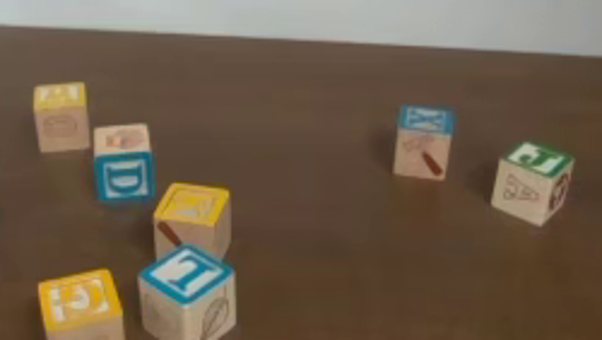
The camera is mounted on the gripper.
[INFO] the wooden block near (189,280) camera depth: 0.33 m.
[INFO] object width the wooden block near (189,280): 0.05 m.
